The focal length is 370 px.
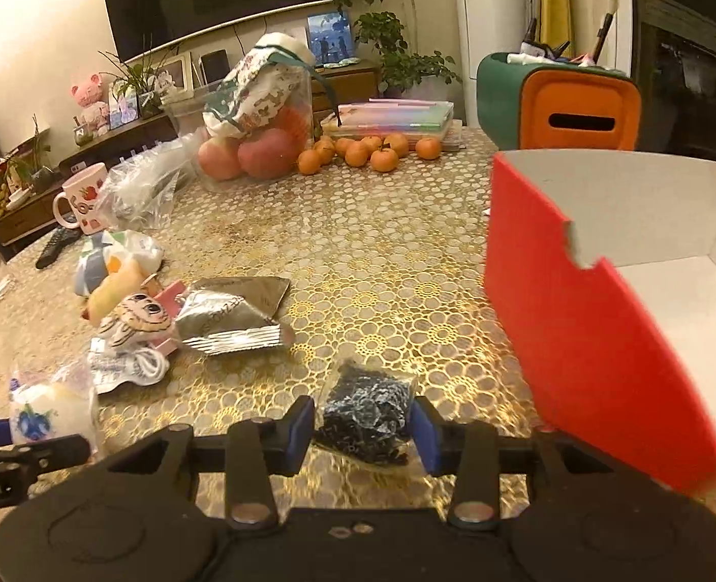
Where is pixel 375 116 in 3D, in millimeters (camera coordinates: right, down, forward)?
(25, -262, 525)

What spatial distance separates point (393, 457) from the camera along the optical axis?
5.19 inches

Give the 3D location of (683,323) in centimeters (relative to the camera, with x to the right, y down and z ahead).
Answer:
(26.2, 2.1, 22.1)

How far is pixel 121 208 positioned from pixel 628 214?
594mm

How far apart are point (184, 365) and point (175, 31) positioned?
76.95 inches

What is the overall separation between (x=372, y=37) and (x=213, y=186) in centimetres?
140.1

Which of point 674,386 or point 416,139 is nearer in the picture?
point 674,386

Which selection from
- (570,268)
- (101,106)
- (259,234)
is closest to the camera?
(570,268)

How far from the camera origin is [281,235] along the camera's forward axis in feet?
1.276

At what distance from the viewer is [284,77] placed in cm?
45.6

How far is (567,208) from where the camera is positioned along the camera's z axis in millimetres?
240

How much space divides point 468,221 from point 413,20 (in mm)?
1584

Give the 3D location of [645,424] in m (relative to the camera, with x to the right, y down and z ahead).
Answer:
(0.100, 0.045, 0.098)

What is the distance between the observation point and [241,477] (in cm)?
6.3

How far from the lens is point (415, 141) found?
1.656 feet

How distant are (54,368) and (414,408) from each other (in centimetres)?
36.1

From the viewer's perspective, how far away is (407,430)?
0.129 meters

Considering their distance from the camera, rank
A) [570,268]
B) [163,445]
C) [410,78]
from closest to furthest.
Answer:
[163,445]
[570,268]
[410,78]

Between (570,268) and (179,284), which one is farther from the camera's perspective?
(179,284)

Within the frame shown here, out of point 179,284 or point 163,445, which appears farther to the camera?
point 179,284

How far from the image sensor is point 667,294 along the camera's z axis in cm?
24.6

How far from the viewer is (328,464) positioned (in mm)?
193

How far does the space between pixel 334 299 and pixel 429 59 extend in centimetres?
157.7
